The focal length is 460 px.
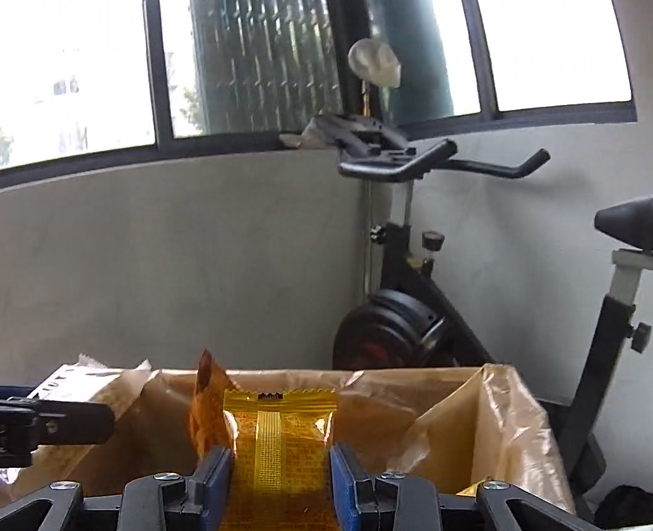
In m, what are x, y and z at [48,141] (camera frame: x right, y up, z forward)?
(-0.767, 0.384, 1.144)

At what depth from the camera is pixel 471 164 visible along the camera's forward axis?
3.931 ft

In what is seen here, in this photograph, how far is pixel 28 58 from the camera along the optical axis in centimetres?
108.8

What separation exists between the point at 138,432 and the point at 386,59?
1.509m

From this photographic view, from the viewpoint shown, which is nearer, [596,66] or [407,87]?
[596,66]

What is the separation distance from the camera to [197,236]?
119.2 centimetres

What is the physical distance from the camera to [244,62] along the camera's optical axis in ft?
5.012

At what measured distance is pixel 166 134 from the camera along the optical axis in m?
1.325

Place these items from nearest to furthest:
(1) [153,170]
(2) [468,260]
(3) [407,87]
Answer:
1. (1) [153,170]
2. (2) [468,260]
3. (3) [407,87]

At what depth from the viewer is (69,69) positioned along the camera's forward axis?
116.5 centimetres

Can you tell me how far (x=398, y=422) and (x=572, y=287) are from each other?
3.191ft

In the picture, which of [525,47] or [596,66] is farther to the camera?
[525,47]

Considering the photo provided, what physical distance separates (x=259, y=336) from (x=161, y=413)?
0.981m

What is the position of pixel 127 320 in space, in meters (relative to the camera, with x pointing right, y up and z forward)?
(-0.488, -0.125, 1.088)

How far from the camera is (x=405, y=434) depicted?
0.923 ft

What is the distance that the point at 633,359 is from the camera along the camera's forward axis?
3.055 ft

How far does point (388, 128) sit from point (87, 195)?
0.799 m

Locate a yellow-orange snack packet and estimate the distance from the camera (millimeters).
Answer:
(280, 466), 122 millimeters
